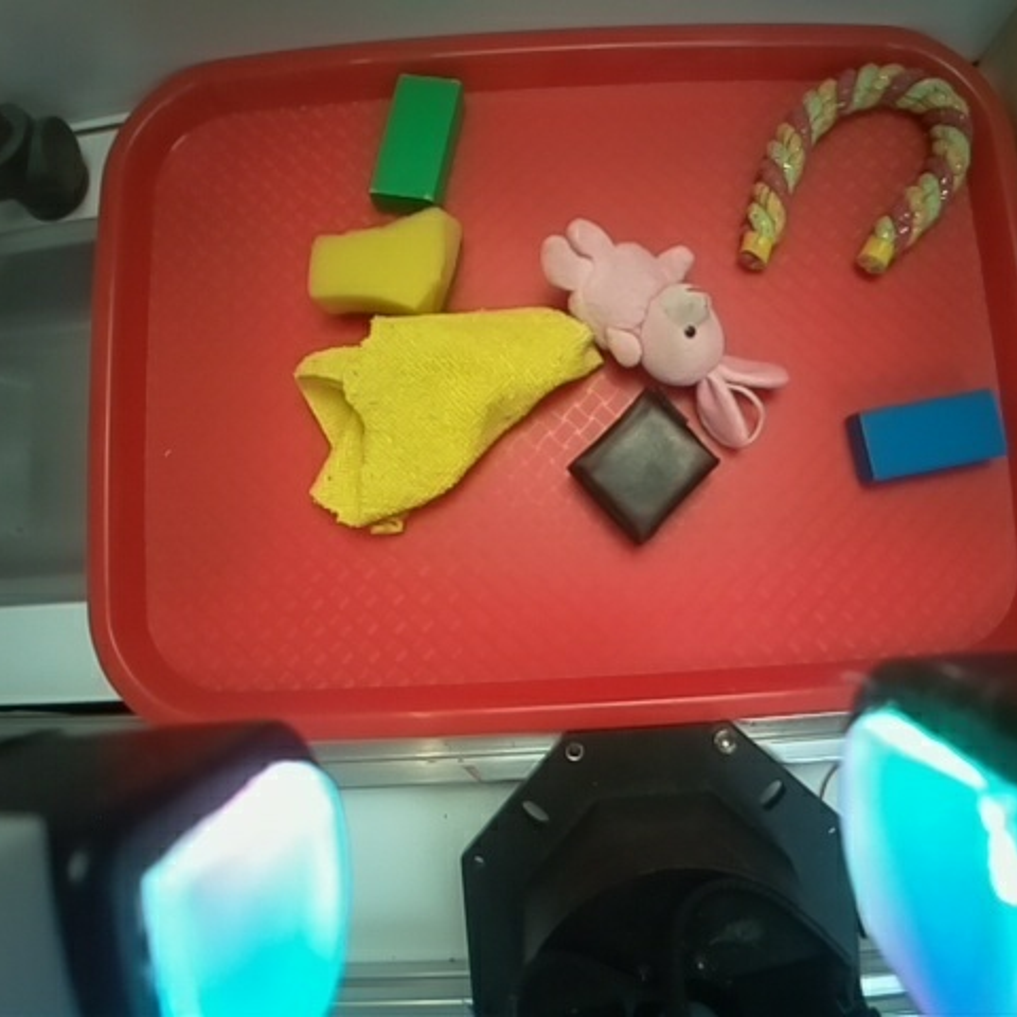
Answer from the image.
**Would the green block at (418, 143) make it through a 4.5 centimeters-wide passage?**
Yes.

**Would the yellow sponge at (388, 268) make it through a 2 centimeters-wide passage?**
No.

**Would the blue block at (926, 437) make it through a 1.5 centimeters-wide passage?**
No.

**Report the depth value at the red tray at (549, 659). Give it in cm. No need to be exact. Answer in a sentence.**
From where the picture was taken, the red tray at (549, 659) is about 28 centimeters away.

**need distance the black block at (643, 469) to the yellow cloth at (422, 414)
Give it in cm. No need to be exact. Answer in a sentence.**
The actual distance between the black block at (643, 469) and the yellow cloth at (422, 414) is close to 9 centimeters.

